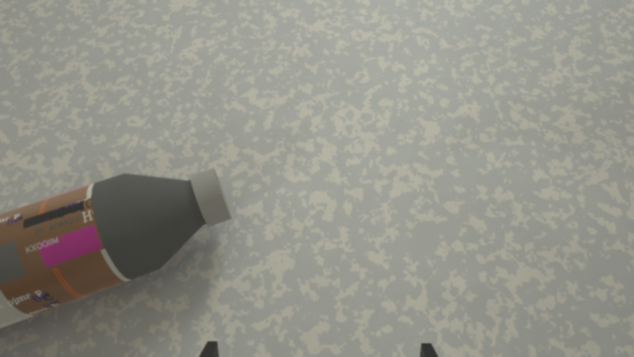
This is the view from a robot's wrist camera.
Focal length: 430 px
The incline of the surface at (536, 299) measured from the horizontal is 0°.
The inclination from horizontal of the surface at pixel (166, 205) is 33°.
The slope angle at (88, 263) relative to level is 53°.
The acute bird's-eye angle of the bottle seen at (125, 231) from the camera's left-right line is 22°.
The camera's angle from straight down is 29°.
